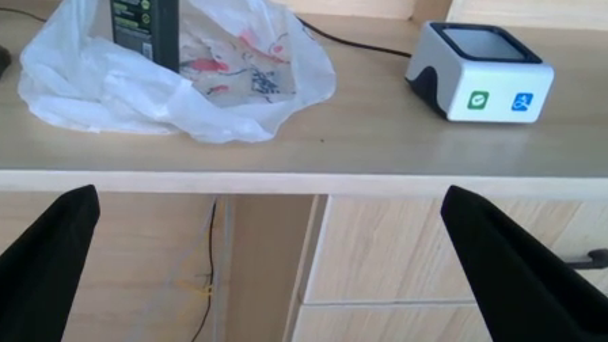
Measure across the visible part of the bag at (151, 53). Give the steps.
Actual span ~ 30.0 cm
Opposite edges: (22, 53), (325, 53)
Span in the image = 325 - 22 = 303 px
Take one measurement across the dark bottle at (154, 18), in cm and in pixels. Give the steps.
Actual span ~ 6.7 cm
Opposite edges: (111, 18), (178, 18)
Span in the image = 178 - 111 = 67 px
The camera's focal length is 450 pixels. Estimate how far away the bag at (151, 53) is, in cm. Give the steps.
Depth = focal length * actual span / span in the image = 450 * 30.0 / 303 = 44.6 cm
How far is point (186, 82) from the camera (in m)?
0.31
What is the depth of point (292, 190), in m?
0.34
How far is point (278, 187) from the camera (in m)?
0.34
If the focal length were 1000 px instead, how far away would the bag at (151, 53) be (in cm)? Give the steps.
Depth = focal length * actual span / span in the image = 1000 * 30.0 / 303 = 99.0 cm
